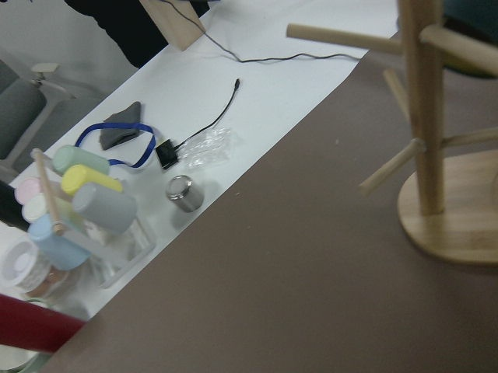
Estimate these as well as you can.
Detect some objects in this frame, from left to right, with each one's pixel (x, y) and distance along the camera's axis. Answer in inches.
gray cloth: [110, 137]; 36.2 in
black power adapter: [166, 152]; 31.0 in
clear plastic packaging: [212, 145]; 29.9 in

